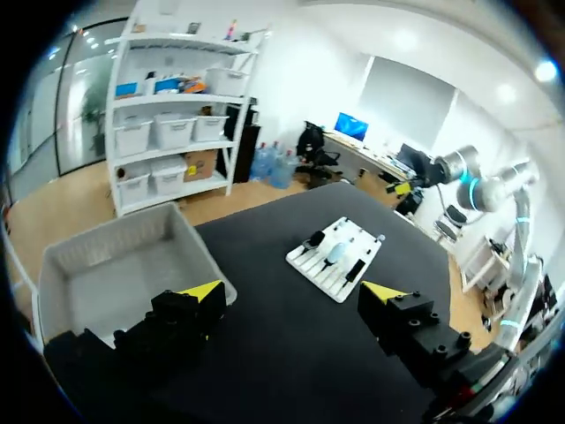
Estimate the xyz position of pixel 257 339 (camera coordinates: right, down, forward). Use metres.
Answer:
(-0.053, 0.192, 0.239)

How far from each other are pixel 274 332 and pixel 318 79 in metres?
2.99

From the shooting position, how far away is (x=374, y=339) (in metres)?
0.27

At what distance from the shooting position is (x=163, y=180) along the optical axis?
4.071 feet

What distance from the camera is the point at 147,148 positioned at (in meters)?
1.03

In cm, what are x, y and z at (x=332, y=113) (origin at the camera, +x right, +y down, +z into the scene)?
(72.2, -180.6, 288.6)

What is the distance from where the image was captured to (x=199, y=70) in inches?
46.46

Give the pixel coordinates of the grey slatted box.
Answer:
[106, 255]

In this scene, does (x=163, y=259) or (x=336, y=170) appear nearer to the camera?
(x=163, y=259)

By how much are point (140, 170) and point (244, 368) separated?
1635 millimetres

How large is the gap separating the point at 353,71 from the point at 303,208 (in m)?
3.33

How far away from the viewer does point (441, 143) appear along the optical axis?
1.92 meters

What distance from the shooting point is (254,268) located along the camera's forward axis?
0.36 meters

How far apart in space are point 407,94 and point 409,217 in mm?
1958

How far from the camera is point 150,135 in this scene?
1046 millimetres

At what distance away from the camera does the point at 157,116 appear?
41.06 inches

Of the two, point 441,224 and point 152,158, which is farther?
point 441,224

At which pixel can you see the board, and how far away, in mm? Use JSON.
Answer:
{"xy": [335, 255], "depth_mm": 382}

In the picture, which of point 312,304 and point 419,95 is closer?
point 312,304
